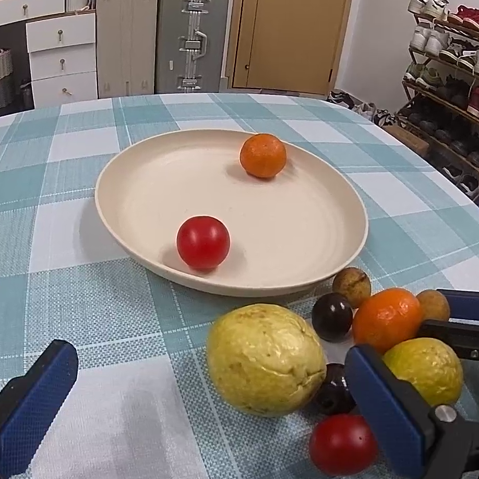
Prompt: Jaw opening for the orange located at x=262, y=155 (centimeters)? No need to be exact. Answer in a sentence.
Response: A gripper closing on the orange located at x=262, y=155 needs an opening of about 5cm.

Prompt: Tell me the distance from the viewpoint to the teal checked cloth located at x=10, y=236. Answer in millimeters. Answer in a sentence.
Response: The depth of the teal checked cloth located at x=10, y=236 is 237mm.

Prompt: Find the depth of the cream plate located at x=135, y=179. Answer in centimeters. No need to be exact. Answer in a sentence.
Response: From the lens, the cream plate located at x=135, y=179 is about 29cm away.

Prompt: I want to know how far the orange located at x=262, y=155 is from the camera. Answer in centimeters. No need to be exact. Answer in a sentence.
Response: Seen from the camera, the orange located at x=262, y=155 lies at a depth of 30cm.

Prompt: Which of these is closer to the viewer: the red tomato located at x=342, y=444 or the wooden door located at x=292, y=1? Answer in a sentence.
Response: The nearer to the camera, of the red tomato located at x=342, y=444 and the wooden door located at x=292, y=1, is the red tomato.

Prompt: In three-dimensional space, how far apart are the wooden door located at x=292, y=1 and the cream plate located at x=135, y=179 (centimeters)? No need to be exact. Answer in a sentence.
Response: The cream plate located at x=135, y=179 lies at a distance from the wooden door located at x=292, y=1 of about 246cm.

